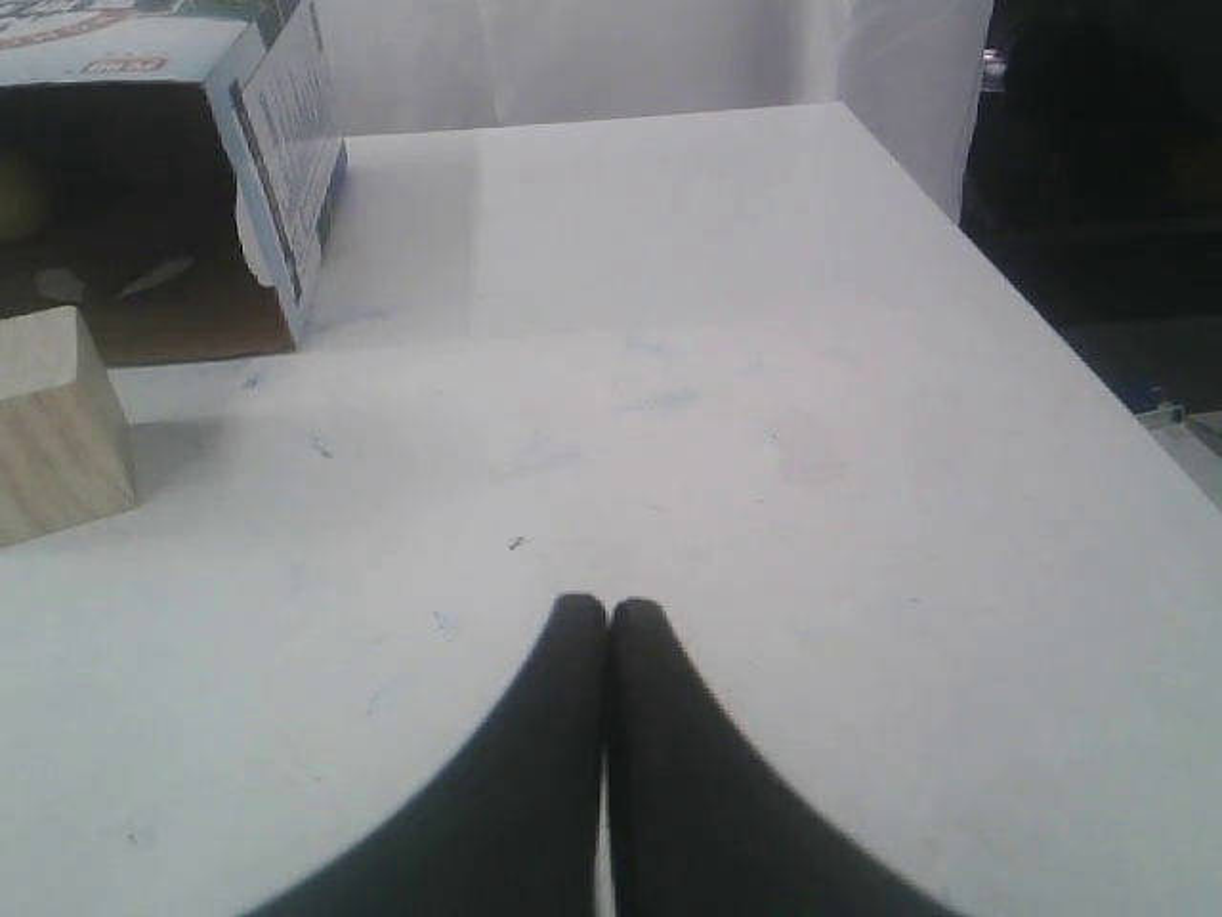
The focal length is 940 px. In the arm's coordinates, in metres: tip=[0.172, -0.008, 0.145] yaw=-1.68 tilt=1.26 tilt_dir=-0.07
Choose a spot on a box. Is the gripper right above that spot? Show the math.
Box: pixel (287, 117)
Where the gripper would land: below the picture
Error right in the picture ≈ -0.167 m
Error up in the picture ≈ 0.398 m
Picture right, in the arm's axes = (cos(yaw), sin(yaw)) = (cos(-1.68), sin(-1.68)) = (-0.109, -0.994)
Picture up, in the arm's axes = (-sin(yaw), cos(yaw)) = (0.994, -0.109)
Move = error right × picture right + error up × picture up = -0.167 × (-0.109, -0.994) + 0.398 × (0.994, -0.109) = (0.414, 0.123) m
New position = tip + move = (0.172, -0.008) + (0.414, 0.123) = (0.586, 0.115) m
Distance to move = √(0.414² + 0.123²) = 0.432 m
Lined up (within 0.02 m)? 0.432 ≥ 0.02, so no
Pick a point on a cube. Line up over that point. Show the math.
Cube: pixel (58, 421)
Where the gripper would land: below the picture
Error right in the picture ≈ -0.214 m
Error up in the picture ≈ 0.204 m
Picture right, in the arm's axes = (cos(yaw), sin(yaw)) = (cos(-1.68), sin(-1.68)) = (-0.109, -0.994)
Picture up, in the arm's axes = (-sin(yaw), cos(yaw)) = (0.994, -0.109)
Move = error right × picture right + error up × picture up = -0.214 × (-0.109, -0.994) + 0.204 × (0.994, -0.109) = (0.226, 0.190) m
New position = tip + move = (0.172, -0.008) + (0.226, 0.190) = (0.398, 0.182) m
Distance to move = √(0.226² + 0.190²) = 0.295 m
Lined up before moving (within 0.02 m)? 0.295 ≥ 0.02, so no
